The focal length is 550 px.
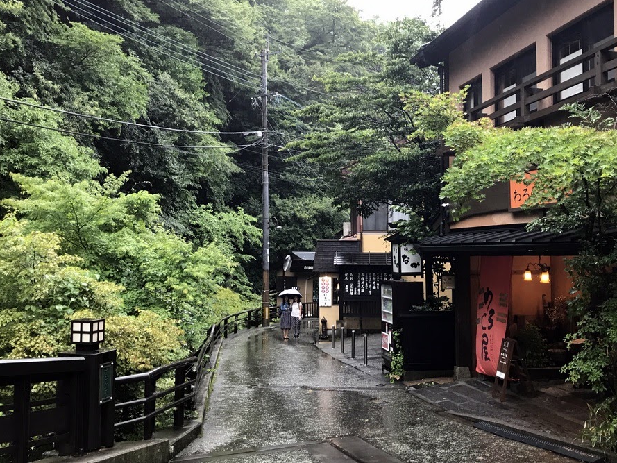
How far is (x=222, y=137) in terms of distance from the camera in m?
38.0

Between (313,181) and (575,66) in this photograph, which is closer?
(575,66)

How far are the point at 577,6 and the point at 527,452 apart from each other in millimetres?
8474

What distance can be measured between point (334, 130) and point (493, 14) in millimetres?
5974

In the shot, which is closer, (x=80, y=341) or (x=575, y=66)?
(x=80, y=341)

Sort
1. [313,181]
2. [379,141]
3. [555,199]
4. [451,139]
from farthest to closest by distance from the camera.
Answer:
[313,181], [379,141], [451,139], [555,199]

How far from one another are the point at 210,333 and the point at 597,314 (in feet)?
34.3

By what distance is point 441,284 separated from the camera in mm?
14753

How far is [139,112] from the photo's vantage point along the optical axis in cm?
2443

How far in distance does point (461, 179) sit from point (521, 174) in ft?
2.67

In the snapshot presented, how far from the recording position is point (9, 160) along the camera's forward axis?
1713 centimetres

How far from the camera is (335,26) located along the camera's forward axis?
43.8 metres

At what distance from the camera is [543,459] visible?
6.79 meters

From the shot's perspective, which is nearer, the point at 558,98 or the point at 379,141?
the point at 558,98

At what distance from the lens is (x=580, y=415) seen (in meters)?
8.98

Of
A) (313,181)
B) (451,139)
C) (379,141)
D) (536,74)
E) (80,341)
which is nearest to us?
(80,341)

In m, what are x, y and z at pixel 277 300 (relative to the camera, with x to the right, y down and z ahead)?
(-2.52, 5.65, 44.85)

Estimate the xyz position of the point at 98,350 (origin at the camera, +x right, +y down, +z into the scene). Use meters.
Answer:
(-2.30, 1.31, 6.10)

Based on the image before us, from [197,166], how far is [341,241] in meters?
8.86

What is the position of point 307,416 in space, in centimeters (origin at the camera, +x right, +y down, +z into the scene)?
(-2, 329, 980)

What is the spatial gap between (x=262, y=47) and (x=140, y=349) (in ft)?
110

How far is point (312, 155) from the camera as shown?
1707 centimetres

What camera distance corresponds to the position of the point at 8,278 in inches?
351
